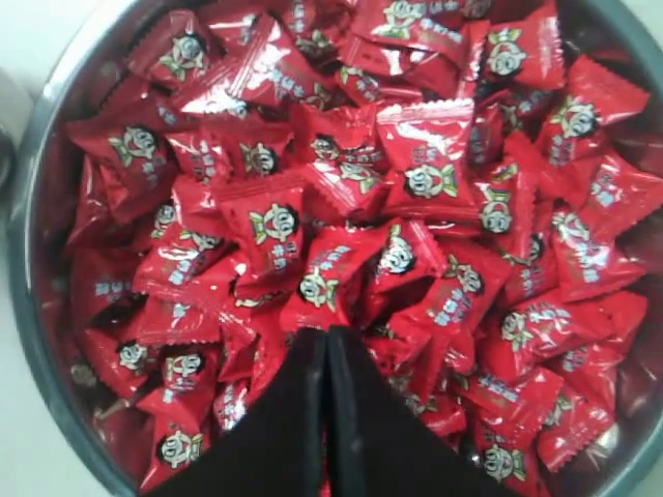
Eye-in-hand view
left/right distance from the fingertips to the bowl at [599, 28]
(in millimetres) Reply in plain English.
In the left-right direction, the bowl at [599, 28] is displaced from the claw by 87 mm to the right.
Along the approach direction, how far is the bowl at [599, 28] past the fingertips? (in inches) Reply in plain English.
The bowl at [599, 28] lies ahead of the gripper tips, along the gripper axis, by 2.9 in.
